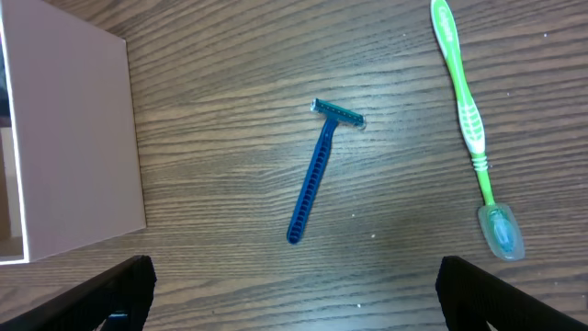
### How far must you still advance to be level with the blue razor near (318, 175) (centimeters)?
~14.3cm

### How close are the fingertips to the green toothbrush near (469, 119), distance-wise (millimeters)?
~175mm

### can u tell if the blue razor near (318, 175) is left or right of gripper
right

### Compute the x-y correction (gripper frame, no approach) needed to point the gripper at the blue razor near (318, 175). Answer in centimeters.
2.1cm to the right; 3.6cm down

